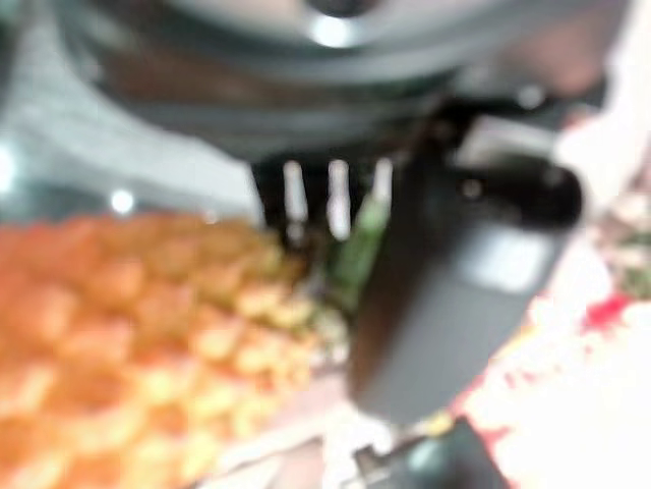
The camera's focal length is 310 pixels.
Who's farther from the camera here, the spot at column 322, row 146 or the spot at column 317, row 234?
spot at column 317, row 234
Is the spot at column 170, row 283 less than 6 cm from the camera? (yes/no)
No
Need depth of the spot at column 168, row 426 from the camera. Report lengths in cm.
7.7
What distance is the spot at column 291, row 159 from the camera at, in cm?
7.6
What's the additional depth of the spot at column 277, row 314 compared with the spot at column 493, row 331, in cm?
4.6
In the actual world, the spot at column 168, row 426 is how far from the spot at column 170, row 283, in cm?
3.6
